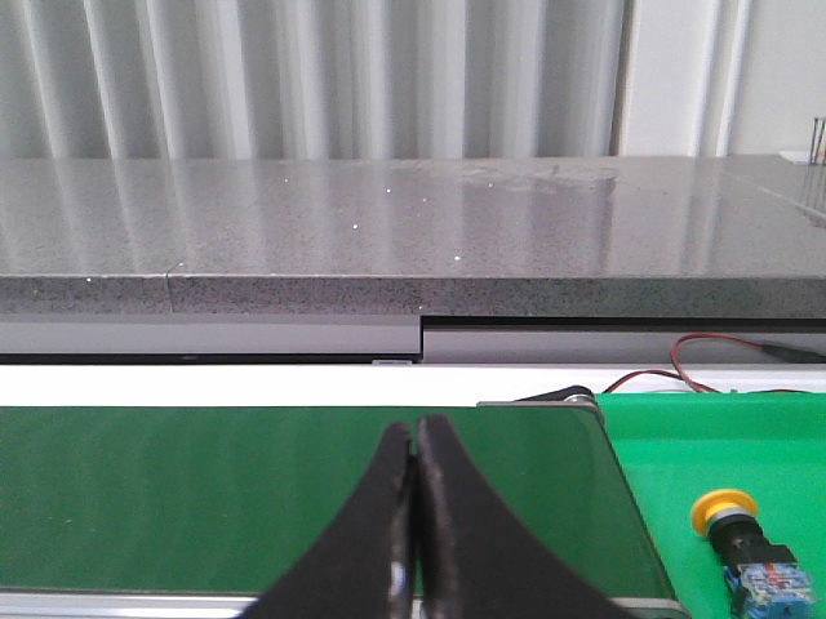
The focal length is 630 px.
Q1. Which border of the image, left or right, is farther from the button near (746, 542)?
A1. left

Q2. Assuming the lens faces south, is the button near (746, 542) east or west of the dark green conveyor belt near (258, 491)?
A2. west

